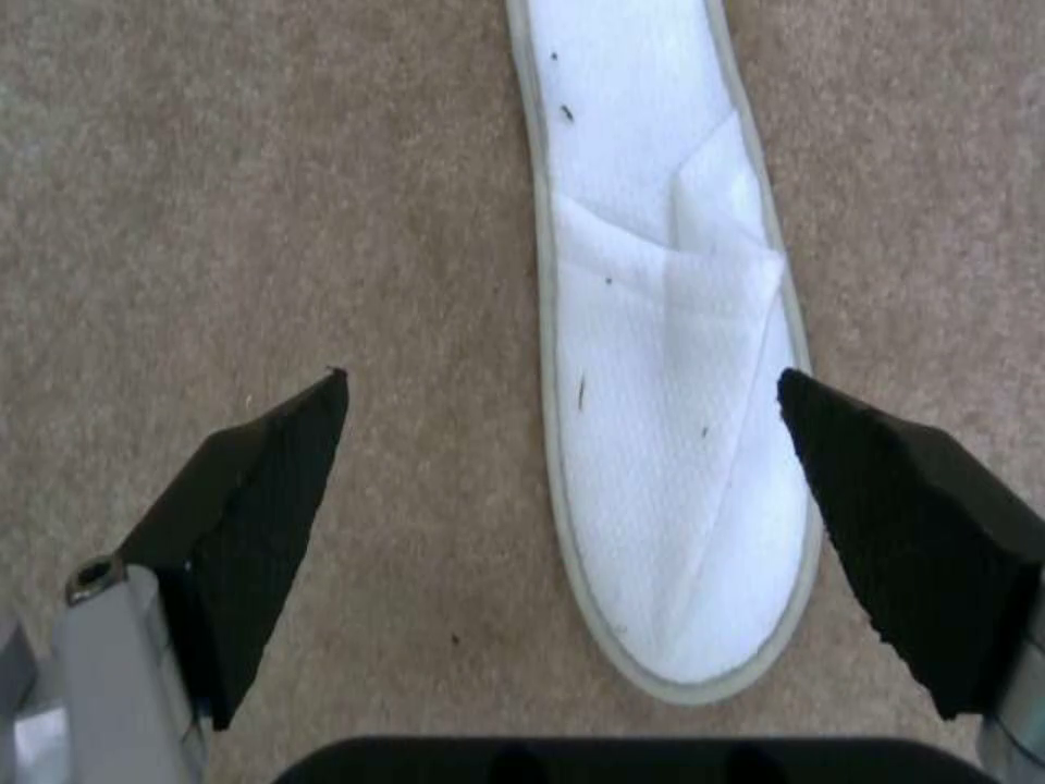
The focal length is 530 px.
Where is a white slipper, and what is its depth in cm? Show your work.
Location: (687, 521)
Edge pixels: (542, 357), (803, 334)
Size in the image = sqrt((803 - 542)^2 + (357 - 334)^2) = 262 px
Real size ≈ 11.2 cm
Distance from the camera = focal length * real size / size in the image = 530 * 11.2 / 262 = 22.7 cm
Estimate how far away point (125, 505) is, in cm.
25.1
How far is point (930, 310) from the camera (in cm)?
22.3
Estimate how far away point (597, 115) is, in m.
0.23
